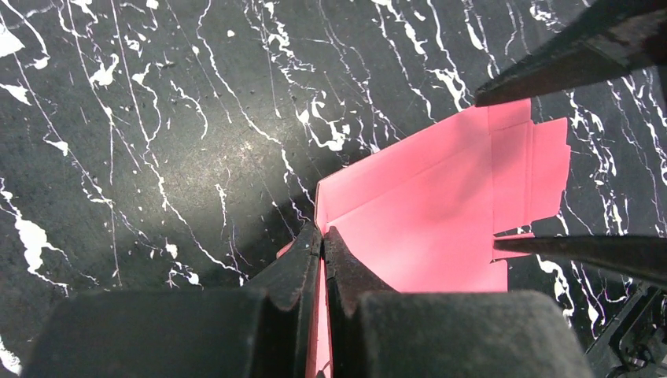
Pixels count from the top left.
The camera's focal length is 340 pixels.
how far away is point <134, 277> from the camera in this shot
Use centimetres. 19.6 cm
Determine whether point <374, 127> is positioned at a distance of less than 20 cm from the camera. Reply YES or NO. NO
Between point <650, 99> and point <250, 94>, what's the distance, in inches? 20.5 in
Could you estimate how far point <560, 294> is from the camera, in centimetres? 34.1 cm
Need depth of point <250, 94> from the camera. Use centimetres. 23.1 cm
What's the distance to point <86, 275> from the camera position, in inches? 7.4 in
